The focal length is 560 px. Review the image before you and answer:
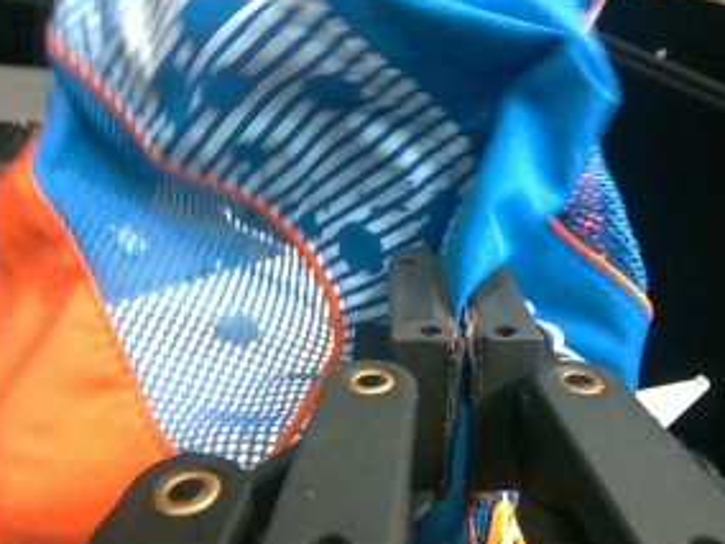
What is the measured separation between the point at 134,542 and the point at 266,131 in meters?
0.10

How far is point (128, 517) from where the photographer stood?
0.06 m

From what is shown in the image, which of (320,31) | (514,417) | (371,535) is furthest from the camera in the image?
(320,31)

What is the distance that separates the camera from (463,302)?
0.09 metres

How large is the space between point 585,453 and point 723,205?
51.33 inches

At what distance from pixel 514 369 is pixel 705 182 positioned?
4.204 feet

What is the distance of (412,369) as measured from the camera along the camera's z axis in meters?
0.08

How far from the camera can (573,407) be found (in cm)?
6.7

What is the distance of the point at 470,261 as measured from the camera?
0.10 m

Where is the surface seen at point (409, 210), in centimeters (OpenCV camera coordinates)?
(1.1, -1.4, 12.9)

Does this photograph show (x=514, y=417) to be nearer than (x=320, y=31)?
Yes

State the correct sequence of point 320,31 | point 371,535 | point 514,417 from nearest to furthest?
point 371,535
point 514,417
point 320,31

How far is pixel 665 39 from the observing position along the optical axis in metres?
1.14

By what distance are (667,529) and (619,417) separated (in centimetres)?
1.7

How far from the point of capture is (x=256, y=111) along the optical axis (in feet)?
0.42

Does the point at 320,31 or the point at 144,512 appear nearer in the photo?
the point at 144,512

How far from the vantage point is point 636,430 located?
0.204 feet

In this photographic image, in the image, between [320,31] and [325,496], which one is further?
[320,31]

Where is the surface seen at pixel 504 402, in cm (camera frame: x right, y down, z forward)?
(2.1, 1.9, 8.1)

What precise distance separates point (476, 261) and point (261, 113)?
65mm

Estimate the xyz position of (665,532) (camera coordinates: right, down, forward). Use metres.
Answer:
(0.028, 0.024, 0.049)

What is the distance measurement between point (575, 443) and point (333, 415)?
0.092 feet

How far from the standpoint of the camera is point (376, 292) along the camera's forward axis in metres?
0.13
